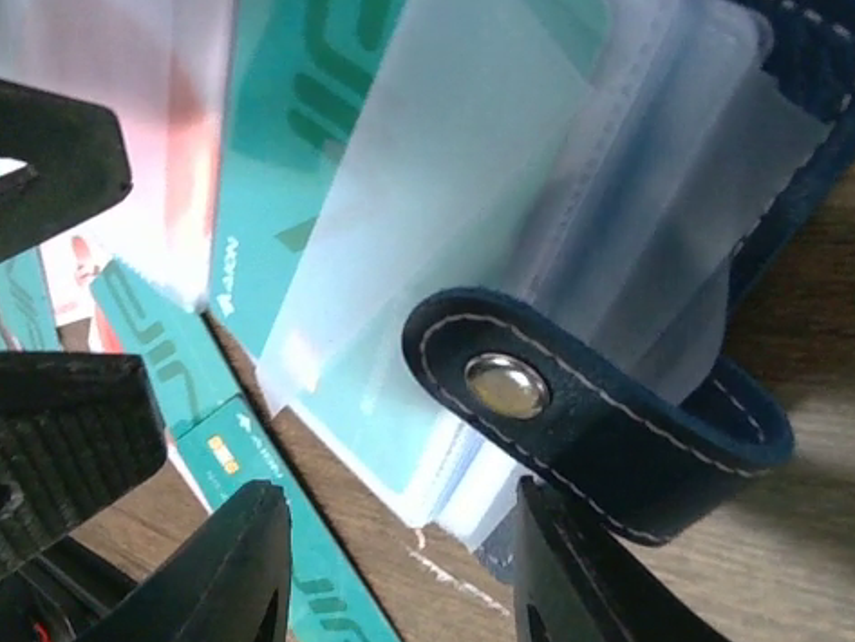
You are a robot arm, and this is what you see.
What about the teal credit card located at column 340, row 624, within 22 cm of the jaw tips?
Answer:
Yes.
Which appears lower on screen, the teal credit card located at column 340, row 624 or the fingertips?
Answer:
The teal credit card located at column 340, row 624.
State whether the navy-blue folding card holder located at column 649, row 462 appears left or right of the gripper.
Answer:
Right.
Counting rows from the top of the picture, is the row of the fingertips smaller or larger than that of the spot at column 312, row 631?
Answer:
Smaller.
